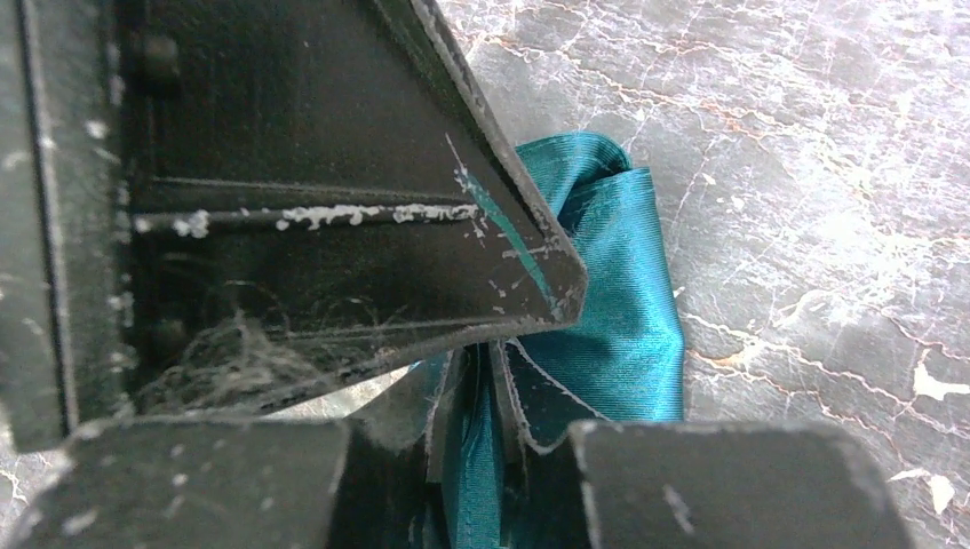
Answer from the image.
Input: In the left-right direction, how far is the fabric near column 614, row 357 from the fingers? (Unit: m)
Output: 0.040 metres to the right to line up with the fabric near column 614, row 357.
